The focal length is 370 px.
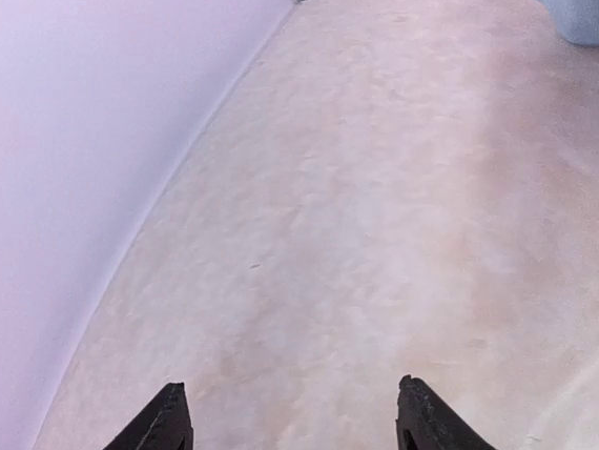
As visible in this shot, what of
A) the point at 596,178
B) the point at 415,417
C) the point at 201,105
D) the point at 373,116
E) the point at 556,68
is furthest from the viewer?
the point at 201,105

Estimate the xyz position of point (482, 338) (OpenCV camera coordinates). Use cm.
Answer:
(8.8, 5.5, 15.9)

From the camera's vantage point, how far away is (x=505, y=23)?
27.1cm

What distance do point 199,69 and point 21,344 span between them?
1.405 feet

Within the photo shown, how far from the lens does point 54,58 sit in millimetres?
331

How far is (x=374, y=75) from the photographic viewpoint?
330 mm

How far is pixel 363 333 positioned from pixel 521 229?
10.4cm

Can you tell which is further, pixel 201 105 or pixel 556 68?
pixel 201 105

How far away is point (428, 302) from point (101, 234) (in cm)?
37.4

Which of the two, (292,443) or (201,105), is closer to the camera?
(292,443)

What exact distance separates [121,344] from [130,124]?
0.265 meters

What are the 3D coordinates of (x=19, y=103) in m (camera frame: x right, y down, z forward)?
(-0.305, -0.131, 0.308)

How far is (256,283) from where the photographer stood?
26.0 cm

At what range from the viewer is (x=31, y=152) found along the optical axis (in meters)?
0.326

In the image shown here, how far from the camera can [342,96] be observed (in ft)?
1.106

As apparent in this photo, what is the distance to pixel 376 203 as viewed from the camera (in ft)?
0.796

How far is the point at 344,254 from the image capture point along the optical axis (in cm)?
23.3

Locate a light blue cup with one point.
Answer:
(582, 0)
